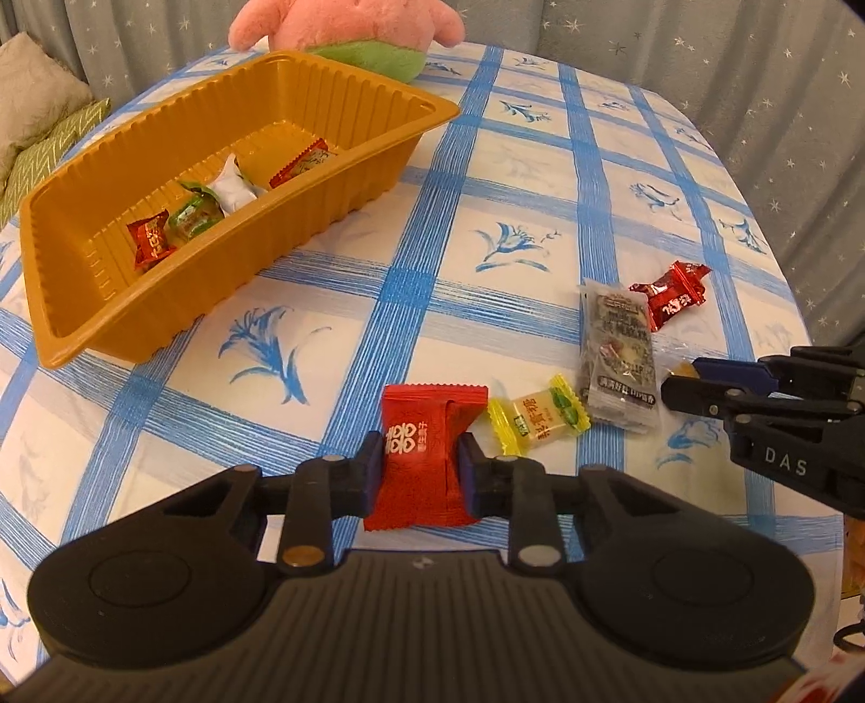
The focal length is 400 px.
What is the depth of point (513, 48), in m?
0.52
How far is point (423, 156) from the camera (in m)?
0.30
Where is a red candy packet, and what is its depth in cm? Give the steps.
Position in the image: (427, 433)
Opposite edges: (419, 526), (432, 383)
Size in pixels = sqrt((432 - 419)^2 + (526 - 383)^2) = 144 px
Real size: about 5.7 cm
Distance from the camera = focal length * real size / size in pixels = 400 * 5.7 / 144 = 15.8 cm
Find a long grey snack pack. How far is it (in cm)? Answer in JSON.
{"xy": [619, 352], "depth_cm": 18.6}
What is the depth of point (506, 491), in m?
0.09
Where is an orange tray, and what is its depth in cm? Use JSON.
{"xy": [303, 227], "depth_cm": 22.4}
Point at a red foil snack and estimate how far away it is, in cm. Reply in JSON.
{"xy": [671, 295], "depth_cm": 22.1}
